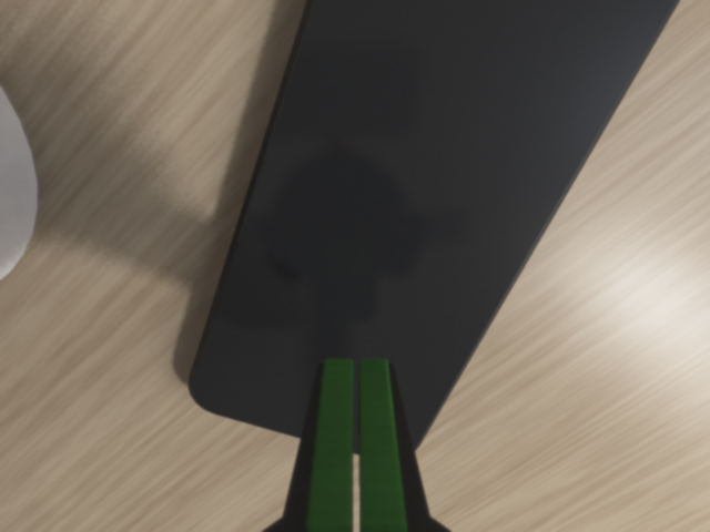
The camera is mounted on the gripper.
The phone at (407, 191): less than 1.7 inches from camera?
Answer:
no
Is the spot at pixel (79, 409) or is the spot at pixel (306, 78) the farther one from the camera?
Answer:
spot at pixel (79, 409)
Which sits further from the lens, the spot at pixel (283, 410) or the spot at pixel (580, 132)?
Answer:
spot at pixel (283, 410)
